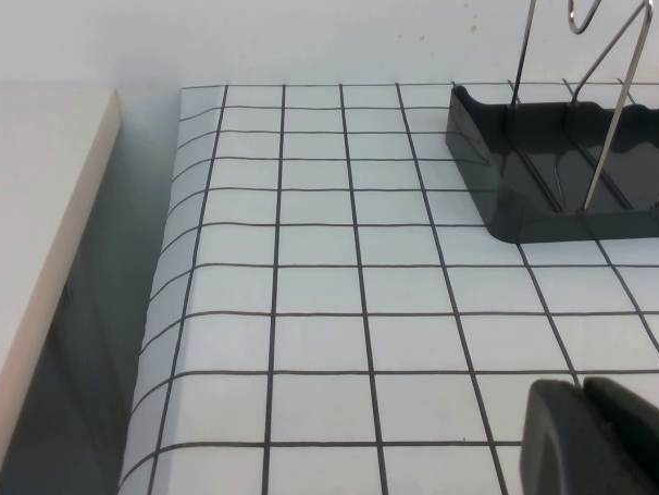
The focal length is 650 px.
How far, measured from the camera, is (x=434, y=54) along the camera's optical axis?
0.61 metres

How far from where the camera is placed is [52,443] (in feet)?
2.10

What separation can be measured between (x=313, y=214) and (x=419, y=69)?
232 mm

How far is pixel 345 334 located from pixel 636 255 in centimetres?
20.6

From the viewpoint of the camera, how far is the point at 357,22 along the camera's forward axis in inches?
23.22

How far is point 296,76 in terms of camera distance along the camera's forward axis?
618 millimetres

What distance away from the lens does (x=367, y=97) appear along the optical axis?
0.60 metres

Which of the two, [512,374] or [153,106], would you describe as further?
[153,106]

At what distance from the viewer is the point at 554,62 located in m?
0.63

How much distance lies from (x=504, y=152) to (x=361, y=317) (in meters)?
0.23

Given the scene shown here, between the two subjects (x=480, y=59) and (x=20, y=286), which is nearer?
(x=20, y=286)

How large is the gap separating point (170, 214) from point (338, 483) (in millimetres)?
249

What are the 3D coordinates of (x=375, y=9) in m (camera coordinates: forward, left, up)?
(0.584, -0.040, 0.209)

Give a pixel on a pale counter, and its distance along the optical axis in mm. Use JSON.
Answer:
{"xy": [33, 264], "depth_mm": 412}

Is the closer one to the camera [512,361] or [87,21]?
[512,361]

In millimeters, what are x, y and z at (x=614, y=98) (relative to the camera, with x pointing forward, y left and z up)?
(613, -261, 136)

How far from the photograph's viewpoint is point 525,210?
421mm

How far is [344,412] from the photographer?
332 mm
